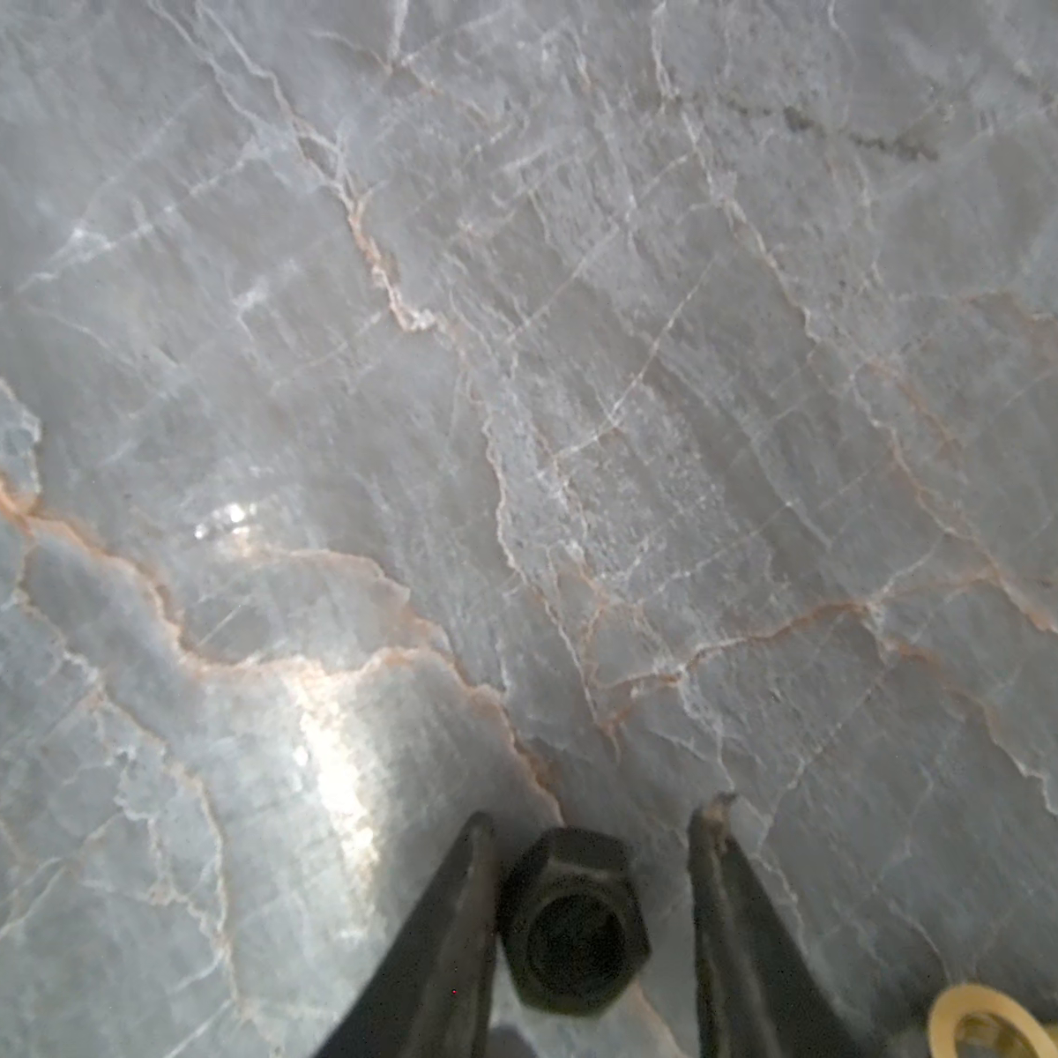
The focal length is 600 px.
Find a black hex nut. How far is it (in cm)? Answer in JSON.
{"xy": [573, 931], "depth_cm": 9.0}
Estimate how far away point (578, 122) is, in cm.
10.0
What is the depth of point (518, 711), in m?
0.10
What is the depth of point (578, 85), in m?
0.10
